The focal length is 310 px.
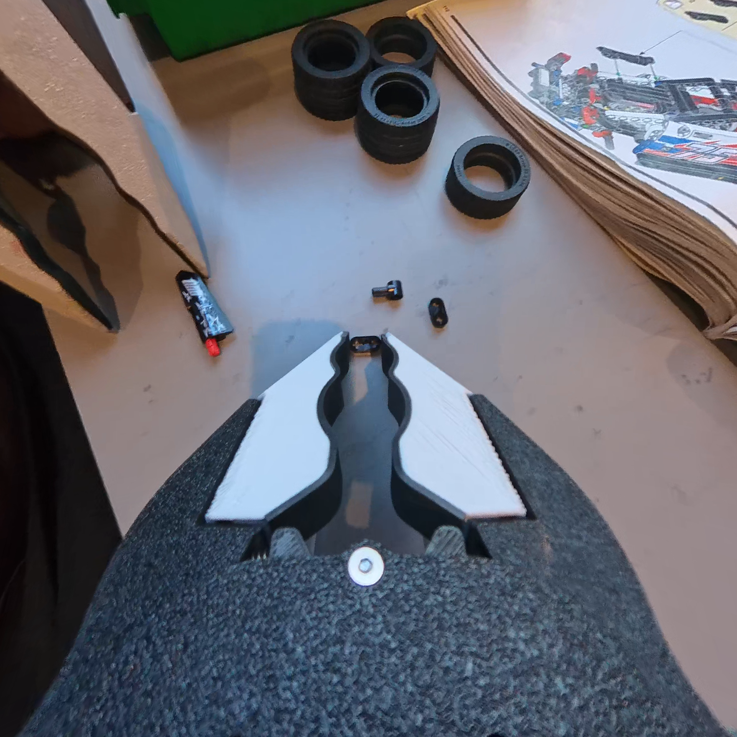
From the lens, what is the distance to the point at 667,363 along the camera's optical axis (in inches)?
6.27

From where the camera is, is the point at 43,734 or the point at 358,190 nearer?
the point at 43,734

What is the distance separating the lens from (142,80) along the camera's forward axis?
183mm

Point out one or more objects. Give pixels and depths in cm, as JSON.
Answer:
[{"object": "open instruction booklet", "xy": [638, 131], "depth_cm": 16.2}, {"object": "black pin connector", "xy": [389, 290], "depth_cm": 15.5}, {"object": "small black oval two-hole link", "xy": [364, 344], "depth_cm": 15.2}, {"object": "green bin", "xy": [239, 23], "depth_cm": 18.3}]

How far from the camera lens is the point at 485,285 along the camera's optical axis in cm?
16.5

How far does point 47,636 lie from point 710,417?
15.63 inches

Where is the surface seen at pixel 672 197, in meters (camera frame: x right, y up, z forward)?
(0.141, 0.079, 0.143)

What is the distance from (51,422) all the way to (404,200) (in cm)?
28.5

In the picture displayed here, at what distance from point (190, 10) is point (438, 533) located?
274mm

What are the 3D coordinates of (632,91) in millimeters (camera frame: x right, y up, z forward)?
(149, 156, 174)

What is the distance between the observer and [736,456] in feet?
0.492

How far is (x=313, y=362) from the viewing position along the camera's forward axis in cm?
11.2

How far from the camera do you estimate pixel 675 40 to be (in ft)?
0.614

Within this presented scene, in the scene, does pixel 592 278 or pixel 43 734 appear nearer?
pixel 43 734

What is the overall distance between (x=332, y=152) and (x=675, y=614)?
28.2cm

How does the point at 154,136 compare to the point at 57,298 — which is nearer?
the point at 57,298

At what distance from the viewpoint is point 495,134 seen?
18.6 cm

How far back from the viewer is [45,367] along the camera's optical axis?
0.232 metres
